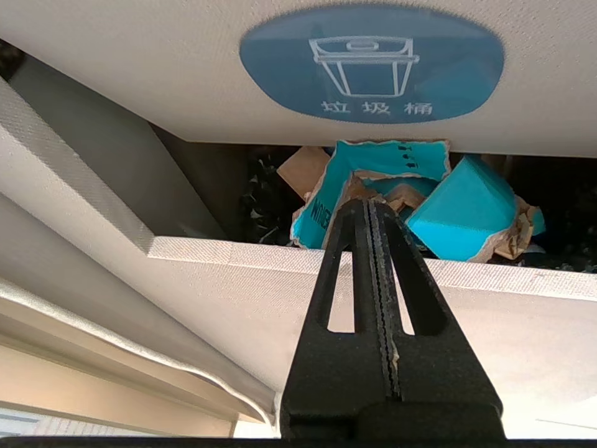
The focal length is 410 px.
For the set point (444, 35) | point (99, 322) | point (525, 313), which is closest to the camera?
point (444, 35)

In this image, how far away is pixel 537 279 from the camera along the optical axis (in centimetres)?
21.6

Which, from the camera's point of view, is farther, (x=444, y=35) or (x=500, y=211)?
(x=500, y=211)

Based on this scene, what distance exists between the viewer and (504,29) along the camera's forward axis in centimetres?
11.6

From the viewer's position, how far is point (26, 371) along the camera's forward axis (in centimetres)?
35.5

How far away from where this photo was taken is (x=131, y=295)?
0.359 metres

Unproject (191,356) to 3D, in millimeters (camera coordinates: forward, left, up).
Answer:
(476, 123, -153)

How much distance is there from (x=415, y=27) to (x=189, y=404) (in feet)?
2.002

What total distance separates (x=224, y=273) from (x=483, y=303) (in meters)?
0.166

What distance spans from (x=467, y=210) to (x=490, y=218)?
1.6 cm

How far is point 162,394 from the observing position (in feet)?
1.749

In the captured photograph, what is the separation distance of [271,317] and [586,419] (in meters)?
0.617

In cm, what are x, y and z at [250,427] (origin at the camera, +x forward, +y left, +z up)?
(76.0, 8.9, -38.1)

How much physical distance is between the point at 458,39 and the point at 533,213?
0.170 m

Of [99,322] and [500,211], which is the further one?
[99,322]

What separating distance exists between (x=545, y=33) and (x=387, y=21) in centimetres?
4.7

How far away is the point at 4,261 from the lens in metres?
0.258

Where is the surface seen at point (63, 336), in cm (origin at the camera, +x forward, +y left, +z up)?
(33.1, 18.5, -8.9)

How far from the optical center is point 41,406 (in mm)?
383

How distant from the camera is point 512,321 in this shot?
0.252m

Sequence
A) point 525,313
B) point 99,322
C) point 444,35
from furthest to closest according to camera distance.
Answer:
point 99,322 → point 525,313 → point 444,35

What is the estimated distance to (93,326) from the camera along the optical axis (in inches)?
12.46
